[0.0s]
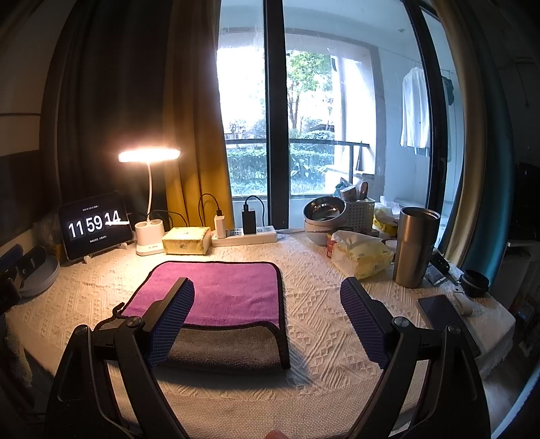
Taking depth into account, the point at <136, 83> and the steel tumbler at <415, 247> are 34.0 inches apart.
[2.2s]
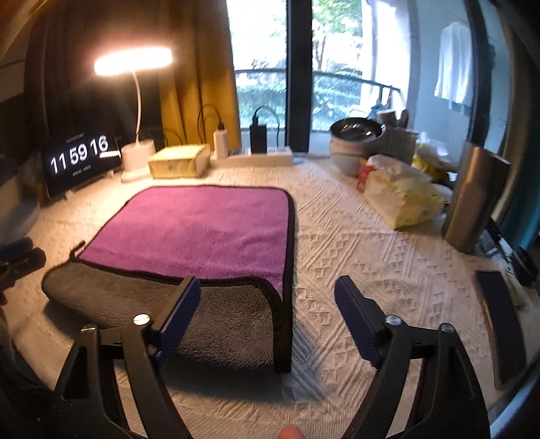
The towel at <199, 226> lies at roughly 10.6 inches from the camera.
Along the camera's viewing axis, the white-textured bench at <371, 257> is 8.8 inches out.
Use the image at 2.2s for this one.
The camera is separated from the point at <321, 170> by 17.4 inches.
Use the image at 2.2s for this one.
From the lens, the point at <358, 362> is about 5.0 inches away.
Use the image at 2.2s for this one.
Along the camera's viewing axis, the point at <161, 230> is 10.4 inches out.
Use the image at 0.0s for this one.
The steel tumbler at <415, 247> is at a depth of 12.6 inches.
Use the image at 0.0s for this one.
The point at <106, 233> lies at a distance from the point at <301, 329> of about 24.5 inches.
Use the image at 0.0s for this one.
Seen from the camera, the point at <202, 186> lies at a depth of 24.6 inches.
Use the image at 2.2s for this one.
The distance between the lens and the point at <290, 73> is 19.9 inches.
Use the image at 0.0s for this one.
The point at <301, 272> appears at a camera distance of 17.8 inches.
